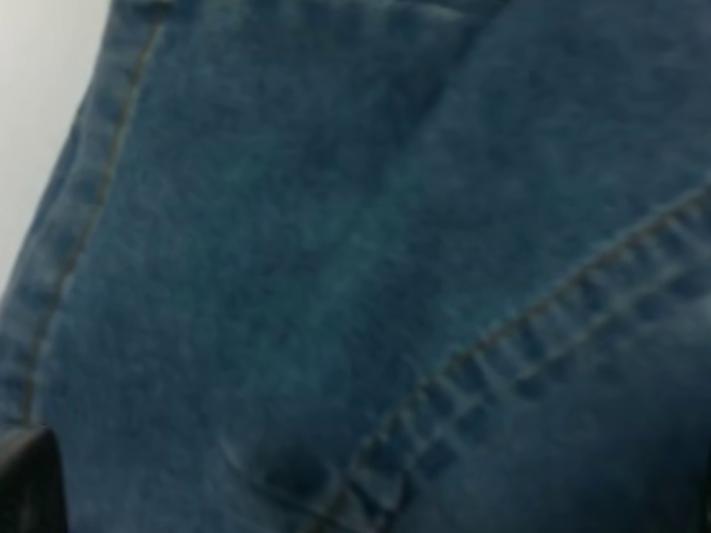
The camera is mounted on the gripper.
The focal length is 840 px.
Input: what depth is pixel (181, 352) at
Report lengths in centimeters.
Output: 22.4
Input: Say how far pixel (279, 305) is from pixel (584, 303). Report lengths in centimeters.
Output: 8.0
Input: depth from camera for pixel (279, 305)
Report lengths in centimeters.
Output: 22.0
